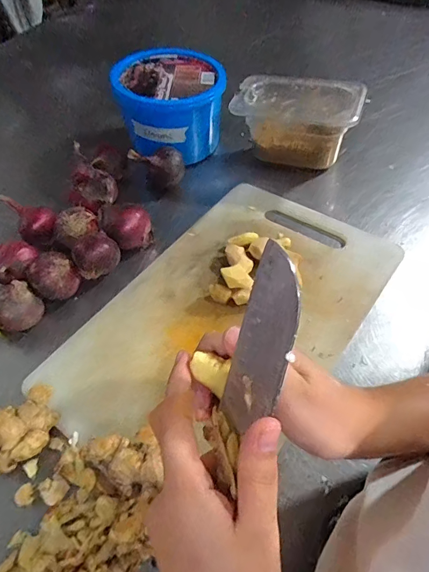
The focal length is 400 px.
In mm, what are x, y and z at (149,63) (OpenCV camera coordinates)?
(-100, -345, 615)

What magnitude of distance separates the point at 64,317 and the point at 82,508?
8.72 inches

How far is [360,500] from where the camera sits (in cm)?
24.5

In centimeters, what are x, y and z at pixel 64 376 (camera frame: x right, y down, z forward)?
(-15.5, 9.4, 41.0)

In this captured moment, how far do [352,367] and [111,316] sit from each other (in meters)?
0.266

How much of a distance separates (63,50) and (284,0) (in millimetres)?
658

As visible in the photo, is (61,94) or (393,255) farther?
(61,94)

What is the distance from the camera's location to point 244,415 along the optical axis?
209 millimetres

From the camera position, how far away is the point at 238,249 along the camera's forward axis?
0.482m

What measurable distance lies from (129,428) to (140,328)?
0.358 feet

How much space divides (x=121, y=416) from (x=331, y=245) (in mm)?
324

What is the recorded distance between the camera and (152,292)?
0.472 metres

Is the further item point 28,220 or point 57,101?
point 57,101

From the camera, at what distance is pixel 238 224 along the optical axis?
1.751ft

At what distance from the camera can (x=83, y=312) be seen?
0.491 meters

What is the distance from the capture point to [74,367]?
1.360 feet

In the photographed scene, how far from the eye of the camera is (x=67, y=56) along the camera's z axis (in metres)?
1.164

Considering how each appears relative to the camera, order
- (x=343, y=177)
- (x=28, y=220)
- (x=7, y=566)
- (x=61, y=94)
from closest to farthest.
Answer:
1. (x=7, y=566)
2. (x=28, y=220)
3. (x=343, y=177)
4. (x=61, y=94)

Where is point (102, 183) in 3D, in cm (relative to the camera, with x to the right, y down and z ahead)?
(-15.2, -13.9, 53.7)

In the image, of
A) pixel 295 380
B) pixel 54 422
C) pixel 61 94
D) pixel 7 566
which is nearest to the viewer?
pixel 295 380

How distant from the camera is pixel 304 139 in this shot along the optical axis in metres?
0.564

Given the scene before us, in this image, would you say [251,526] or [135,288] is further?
[135,288]

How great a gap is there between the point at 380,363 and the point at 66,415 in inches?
12.70
